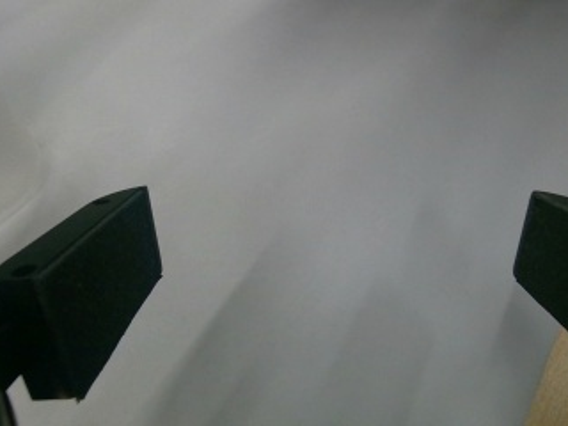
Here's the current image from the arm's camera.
Operator: Quick one: depth of point (300,235)? Measure in mm. Roughly is fine. Answer in a sentence.
Robot: That's 139 millimetres.
Operator: Quick one: depth of point (151,236)? Measure in mm. Roughly is fine. Answer in a sentence.
Robot: That's 95 millimetres.
Operator: Quick one: depth of point (52,350)? Measure in mm. Roughly is fine. Answer in a sentence.
Robot: That's 64 millimetres.
